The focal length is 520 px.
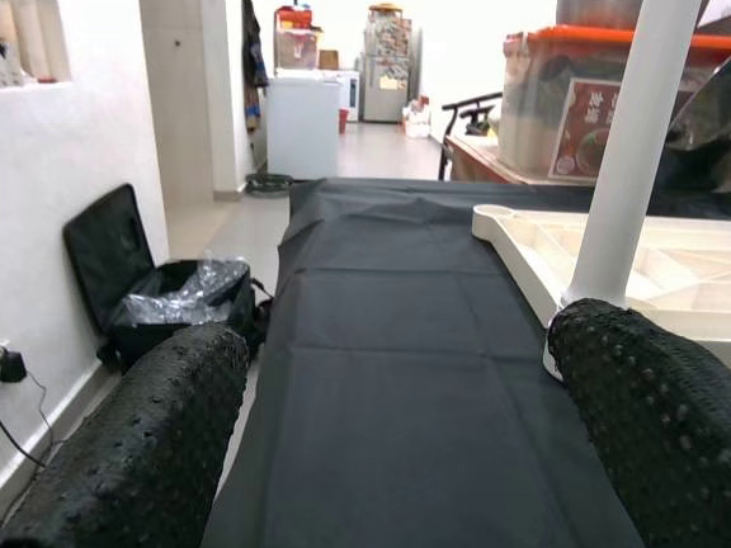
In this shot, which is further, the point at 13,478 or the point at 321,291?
the point at 13,478

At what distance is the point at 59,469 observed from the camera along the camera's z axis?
0.060 meters

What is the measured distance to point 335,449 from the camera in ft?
1.047

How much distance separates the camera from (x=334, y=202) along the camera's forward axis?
0.794 m

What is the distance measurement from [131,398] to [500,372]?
0.360 meters

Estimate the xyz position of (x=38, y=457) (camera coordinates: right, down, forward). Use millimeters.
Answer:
(-688, 386, 1072)

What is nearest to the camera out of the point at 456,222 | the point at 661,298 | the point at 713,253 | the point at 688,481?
the point at 688,481

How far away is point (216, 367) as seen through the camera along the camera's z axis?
0.086 meters

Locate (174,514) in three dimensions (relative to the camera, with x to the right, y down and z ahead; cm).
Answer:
(-2.5, 3.1, 6.6)

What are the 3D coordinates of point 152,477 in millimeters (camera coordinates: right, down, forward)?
(-26, 25, 63)

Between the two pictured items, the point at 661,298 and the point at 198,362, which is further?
the point at 661,298

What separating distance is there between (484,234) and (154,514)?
62.4cm

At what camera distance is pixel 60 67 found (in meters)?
1.186

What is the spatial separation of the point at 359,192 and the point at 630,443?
0.776 meters

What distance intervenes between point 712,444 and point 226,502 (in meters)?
0.273

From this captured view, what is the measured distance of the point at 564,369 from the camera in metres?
0.098

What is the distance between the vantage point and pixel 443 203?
2.630 ft

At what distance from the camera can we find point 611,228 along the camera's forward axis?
0.333 meters

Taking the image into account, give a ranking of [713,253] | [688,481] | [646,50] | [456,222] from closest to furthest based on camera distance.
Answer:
[688,481] < [646,50] < [713,253] < [456,222]

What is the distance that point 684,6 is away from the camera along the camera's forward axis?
0.932 feet

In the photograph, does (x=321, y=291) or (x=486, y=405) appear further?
(x=321, y=291)

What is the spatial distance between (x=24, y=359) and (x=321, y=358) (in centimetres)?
92.0

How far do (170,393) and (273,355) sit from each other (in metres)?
0.359
